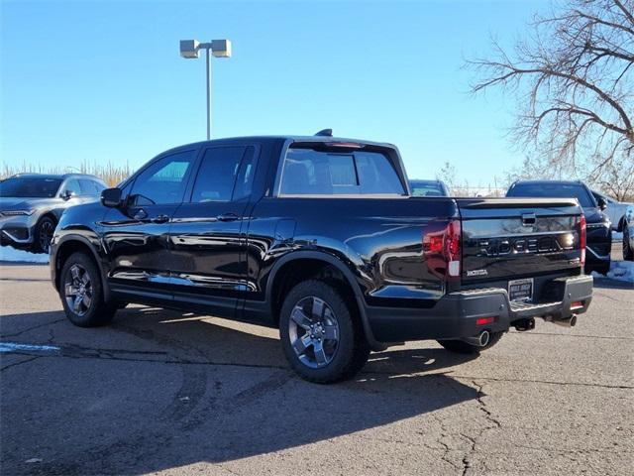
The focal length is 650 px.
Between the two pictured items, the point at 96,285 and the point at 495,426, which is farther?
the point at 96,285

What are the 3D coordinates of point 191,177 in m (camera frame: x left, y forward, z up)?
(1.18, 6.11, 0.57)

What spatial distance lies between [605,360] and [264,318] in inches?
121

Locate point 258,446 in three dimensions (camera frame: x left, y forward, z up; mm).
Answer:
(350, 3857, -1237)

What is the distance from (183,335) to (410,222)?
10.8ft

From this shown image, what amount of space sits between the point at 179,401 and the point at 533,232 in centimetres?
289

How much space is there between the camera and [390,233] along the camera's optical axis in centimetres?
452

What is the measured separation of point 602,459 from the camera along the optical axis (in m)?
3.66

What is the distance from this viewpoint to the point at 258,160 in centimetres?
561

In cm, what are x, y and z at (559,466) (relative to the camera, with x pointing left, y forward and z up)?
(-133, 356, -125)

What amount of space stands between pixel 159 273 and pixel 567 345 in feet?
13.2

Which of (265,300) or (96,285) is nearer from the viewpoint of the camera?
(265,300)

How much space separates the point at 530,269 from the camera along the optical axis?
16.1 feet

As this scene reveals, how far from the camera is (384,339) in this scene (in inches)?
184

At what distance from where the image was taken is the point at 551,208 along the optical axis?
511 centimetres

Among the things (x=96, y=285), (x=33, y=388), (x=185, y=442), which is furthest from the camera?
(x=96, y=285)

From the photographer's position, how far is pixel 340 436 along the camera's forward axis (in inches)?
158

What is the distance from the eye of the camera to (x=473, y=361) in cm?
576

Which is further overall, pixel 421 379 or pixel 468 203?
pixel 421 379

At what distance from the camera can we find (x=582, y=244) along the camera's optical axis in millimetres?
5398

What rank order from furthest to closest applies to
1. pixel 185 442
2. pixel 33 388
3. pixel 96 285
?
pixel 96 285, pixel 33 388, pixel 185 442

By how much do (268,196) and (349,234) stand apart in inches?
38.6

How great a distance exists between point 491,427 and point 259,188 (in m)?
2.65
